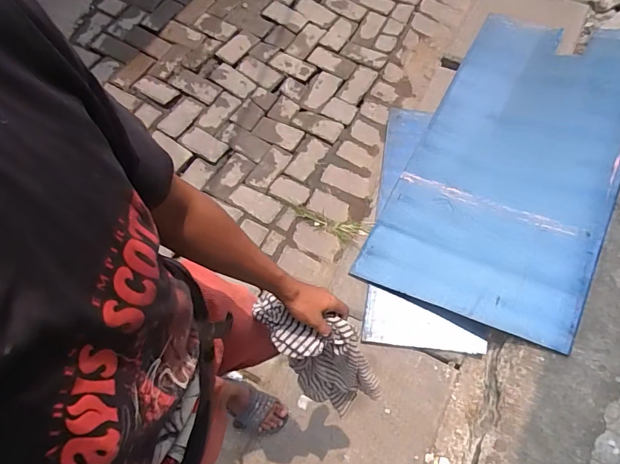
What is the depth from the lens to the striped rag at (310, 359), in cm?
88.5
